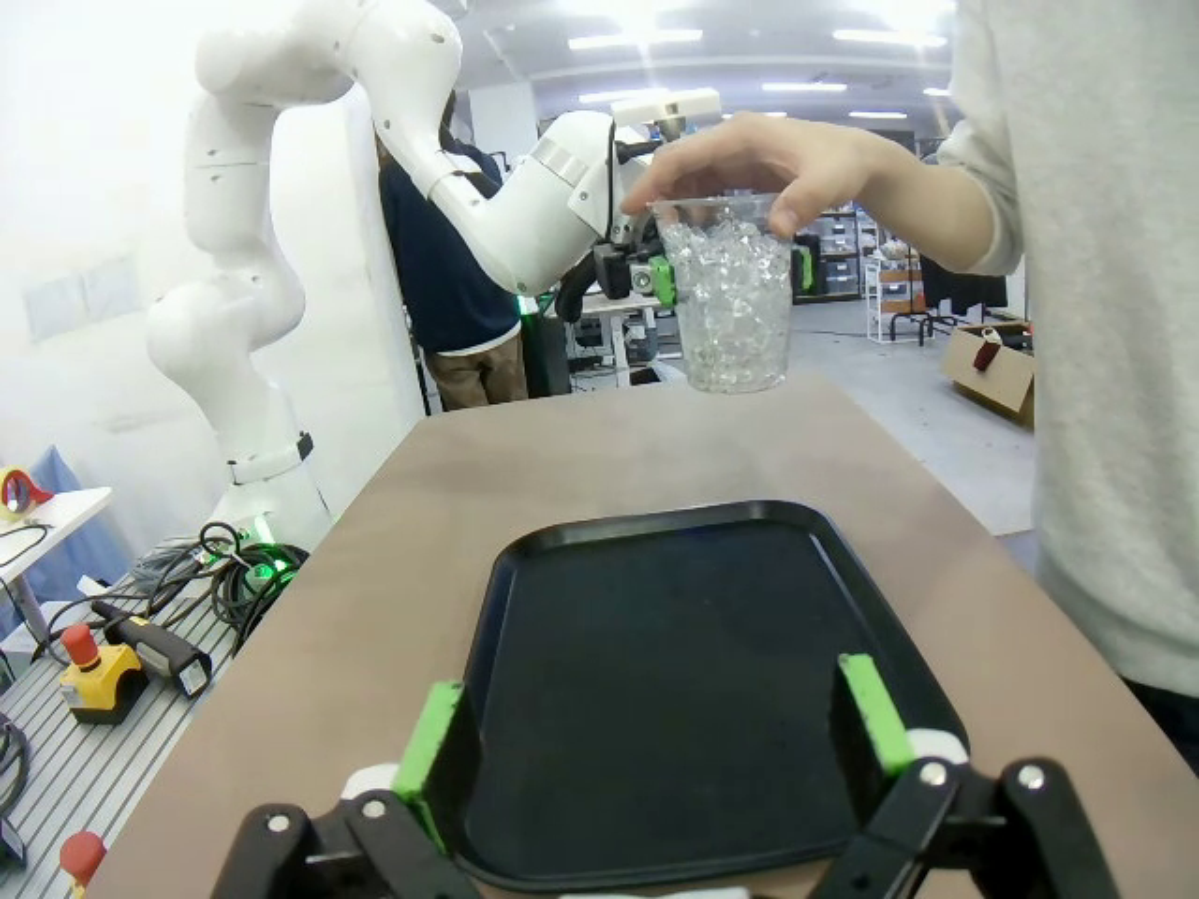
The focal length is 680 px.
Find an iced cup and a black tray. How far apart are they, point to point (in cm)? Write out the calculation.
Iced cup: pixel (731, 263), depth ~ 32.9 cm
Black tray: pixel (651, 663), depth ~ 38.4 cm
Difference across the image ~ 21.9 cm
Depth difference = 38.4 - 32.9 = 5.5 cm
Distance = sqrt(difference across the image**2 + depth difference**2) = sqrt(21.9**2 + 5.5**2) = 22.6 cm
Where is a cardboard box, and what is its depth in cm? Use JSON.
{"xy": [1001, 388], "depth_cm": 277.6}
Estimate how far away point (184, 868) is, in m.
0.270
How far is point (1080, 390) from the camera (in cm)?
35.2
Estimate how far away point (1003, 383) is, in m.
2.763
